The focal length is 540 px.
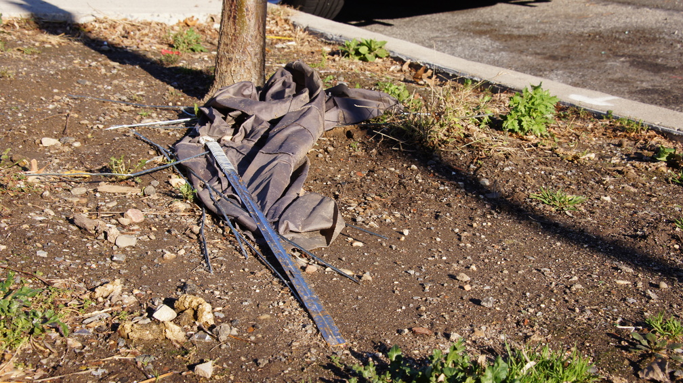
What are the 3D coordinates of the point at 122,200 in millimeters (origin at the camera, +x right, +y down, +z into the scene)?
(-1250, 52, 3068)

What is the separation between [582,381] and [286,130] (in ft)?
7.68

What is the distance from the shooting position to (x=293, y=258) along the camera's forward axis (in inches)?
107

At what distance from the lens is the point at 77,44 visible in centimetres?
541

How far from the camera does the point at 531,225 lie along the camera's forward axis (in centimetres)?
315

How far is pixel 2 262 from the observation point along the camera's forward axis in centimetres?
235

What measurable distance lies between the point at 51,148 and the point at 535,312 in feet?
10.2

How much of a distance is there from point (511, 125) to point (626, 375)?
2.34 meters

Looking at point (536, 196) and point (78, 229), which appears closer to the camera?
point (78, 229)

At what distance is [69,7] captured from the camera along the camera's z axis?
608 centimetres

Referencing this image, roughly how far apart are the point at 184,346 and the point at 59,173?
5.54ft

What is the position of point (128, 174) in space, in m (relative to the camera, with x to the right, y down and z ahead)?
(-1.28, -0.10, 3.23)

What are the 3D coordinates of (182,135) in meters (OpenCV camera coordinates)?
(-1.17, -0.41, 3.95)

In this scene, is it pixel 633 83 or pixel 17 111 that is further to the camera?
pixel 633 83

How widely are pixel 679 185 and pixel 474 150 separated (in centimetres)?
134

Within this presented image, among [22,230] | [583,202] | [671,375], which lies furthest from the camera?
[583,202]

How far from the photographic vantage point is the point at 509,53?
7109 mm

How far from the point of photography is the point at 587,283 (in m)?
2.62

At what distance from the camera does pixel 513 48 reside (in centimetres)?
739

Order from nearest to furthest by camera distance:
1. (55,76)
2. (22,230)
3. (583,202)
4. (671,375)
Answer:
(671,375), (22,230), (583,202), (55,76)

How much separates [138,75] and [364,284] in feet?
11.1

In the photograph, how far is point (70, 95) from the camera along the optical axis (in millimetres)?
4258

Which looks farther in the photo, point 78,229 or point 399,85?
point 399,85
